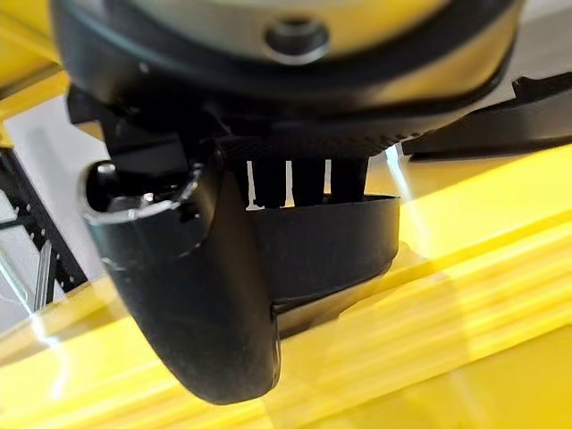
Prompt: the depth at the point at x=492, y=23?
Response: 1.9 in

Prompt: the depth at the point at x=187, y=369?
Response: 2.7 in

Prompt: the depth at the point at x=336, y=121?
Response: 2.4 in

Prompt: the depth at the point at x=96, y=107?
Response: 2.2 in

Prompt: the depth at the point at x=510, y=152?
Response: 9.3 in

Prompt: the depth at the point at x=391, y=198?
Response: 3.8 in

